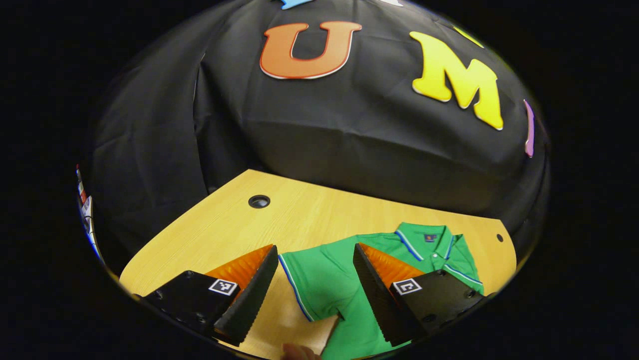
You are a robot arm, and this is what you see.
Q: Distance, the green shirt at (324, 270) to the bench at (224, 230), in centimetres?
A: 19.9
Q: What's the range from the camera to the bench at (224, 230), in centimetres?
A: 25.3
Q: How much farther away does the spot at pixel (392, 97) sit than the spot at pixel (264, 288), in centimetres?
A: 21.0
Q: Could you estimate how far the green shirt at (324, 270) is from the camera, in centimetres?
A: 20.7
